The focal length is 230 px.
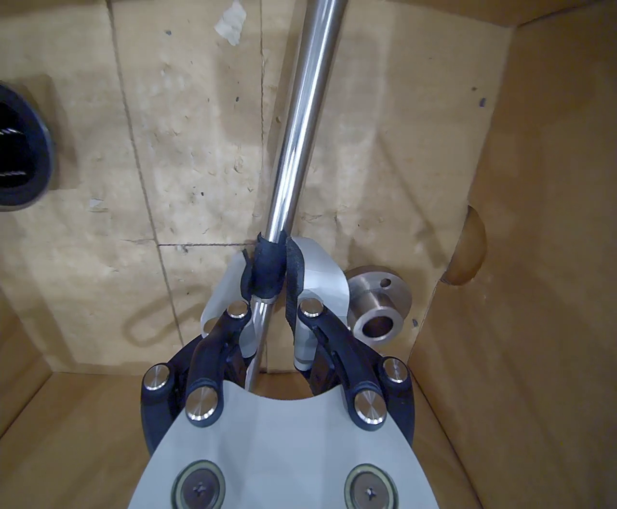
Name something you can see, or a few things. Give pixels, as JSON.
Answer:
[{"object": "shiny rod", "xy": [299, 120]}, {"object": "metal collar", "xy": [381, 303]}]

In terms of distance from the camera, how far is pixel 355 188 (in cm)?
43.9
